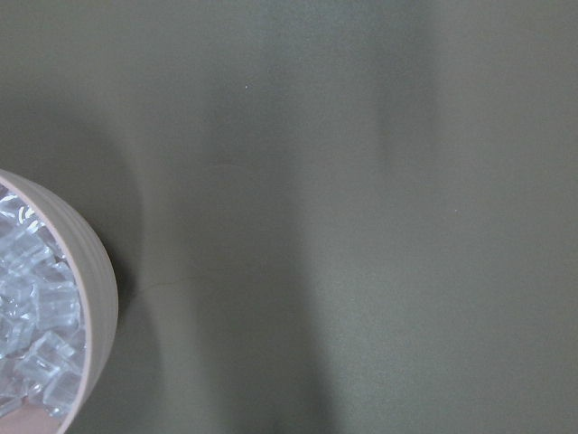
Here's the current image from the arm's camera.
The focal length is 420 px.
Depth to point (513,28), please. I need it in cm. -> 28.5 centimeters
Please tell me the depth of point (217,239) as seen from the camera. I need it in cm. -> 31.9 centimeters
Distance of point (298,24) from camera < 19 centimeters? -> no
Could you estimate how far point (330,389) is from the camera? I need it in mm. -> 321 millimeters
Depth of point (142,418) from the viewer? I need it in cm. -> 34.0 centimeters
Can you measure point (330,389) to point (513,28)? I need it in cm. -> 29.1 centimeters
